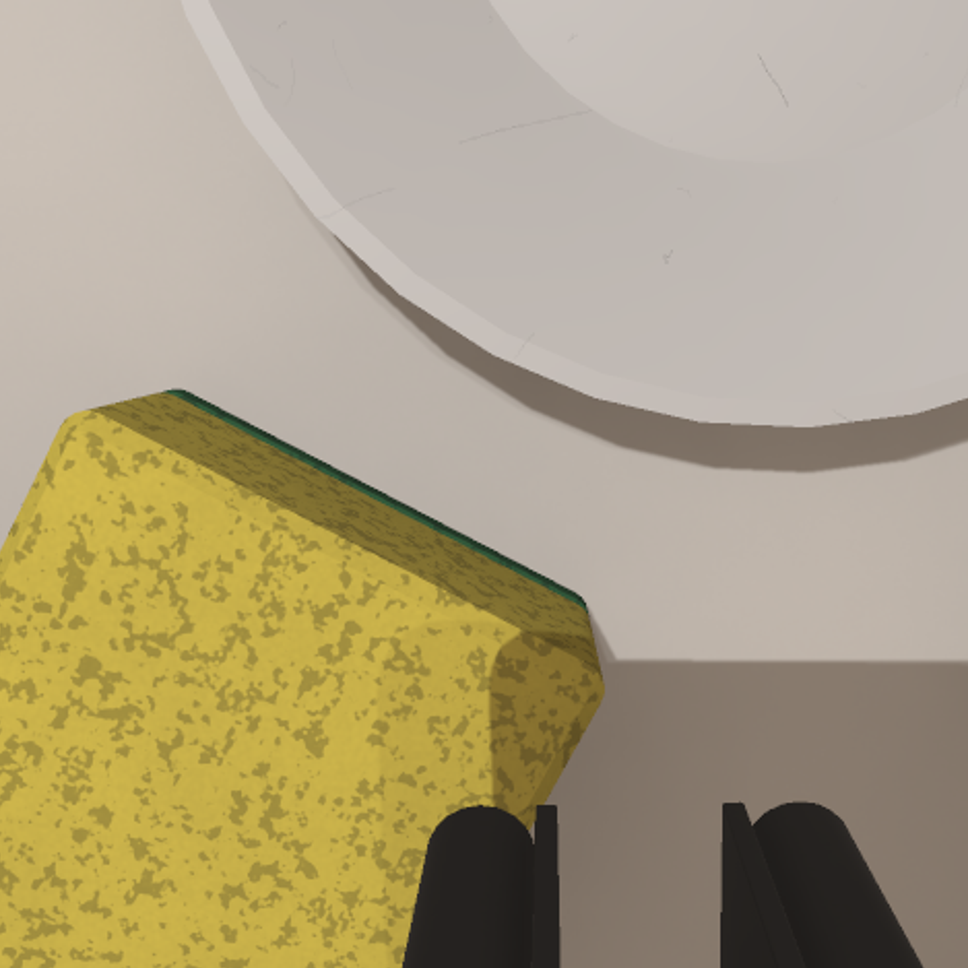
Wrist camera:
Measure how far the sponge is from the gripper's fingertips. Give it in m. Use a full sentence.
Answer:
From the fingertips, the distance to the sponge comes to 0.05 metres.
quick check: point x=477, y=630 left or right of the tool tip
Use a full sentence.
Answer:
In the photo, point x=477, y=630 is found to the left of the gripper.
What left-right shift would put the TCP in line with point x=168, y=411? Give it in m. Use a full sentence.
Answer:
Taken left-right from the claw, point x=168, y=411 is located 0.05 metres to the left.
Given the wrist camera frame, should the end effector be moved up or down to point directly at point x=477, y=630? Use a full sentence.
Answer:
For the jaws to point directly at point x=477, y=630, the camera frame direction is up.
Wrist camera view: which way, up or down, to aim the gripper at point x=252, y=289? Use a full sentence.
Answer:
In my own camera frame, to point at point x=252, y=289 I have to go up.
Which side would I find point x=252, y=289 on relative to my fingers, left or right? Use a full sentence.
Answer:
To bring the tool in line with point x=252, y=289, nudge it left.
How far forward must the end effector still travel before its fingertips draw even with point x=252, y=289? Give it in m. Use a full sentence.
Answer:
Along the gripper's pointing direction, point x=252, y=289 lies ahead of the fingertips by 0.06 metres.
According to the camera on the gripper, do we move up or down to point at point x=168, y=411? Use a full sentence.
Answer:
To face point x=168, y=411 head-on, the arm should shift in its camera frame up.
